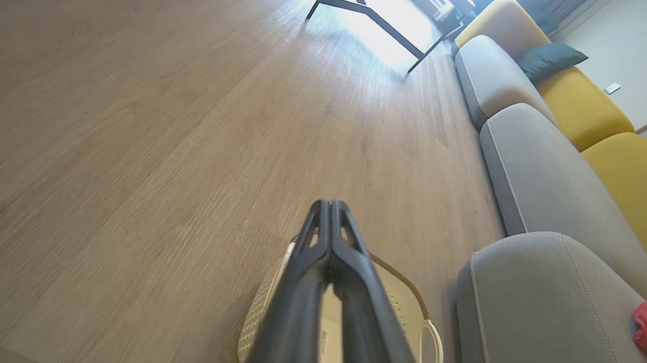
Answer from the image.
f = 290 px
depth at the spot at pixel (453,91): 194.2cm
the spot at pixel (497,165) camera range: 139.7cm
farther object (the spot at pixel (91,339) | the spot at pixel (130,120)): The spot at pixel (130,120)
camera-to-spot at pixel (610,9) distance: 225.9cm
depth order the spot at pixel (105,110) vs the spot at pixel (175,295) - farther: The spot at pixel (105,110)
